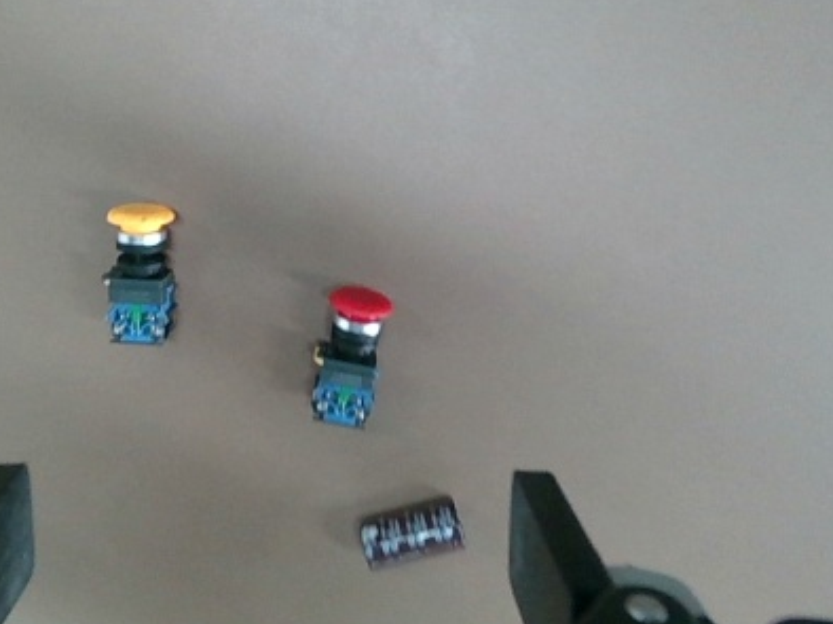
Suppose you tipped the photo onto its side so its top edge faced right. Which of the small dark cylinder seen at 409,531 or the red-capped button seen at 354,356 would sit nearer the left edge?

The small dark cylinder.

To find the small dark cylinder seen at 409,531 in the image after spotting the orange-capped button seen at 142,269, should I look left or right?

Right.

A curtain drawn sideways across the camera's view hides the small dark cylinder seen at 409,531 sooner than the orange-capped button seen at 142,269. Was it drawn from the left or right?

Right.

